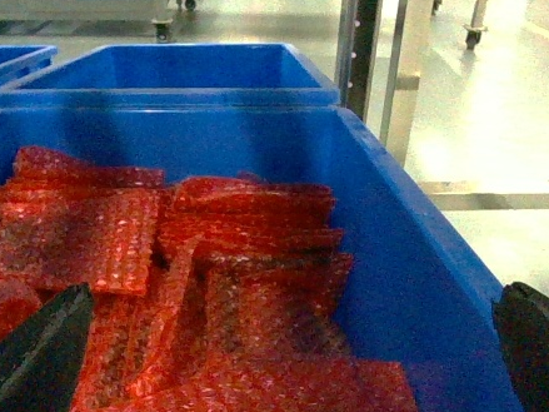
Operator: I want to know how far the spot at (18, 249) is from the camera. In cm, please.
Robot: approx. 36.7 cm
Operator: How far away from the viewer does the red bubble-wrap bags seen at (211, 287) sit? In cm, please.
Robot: approx. 37.2 cm
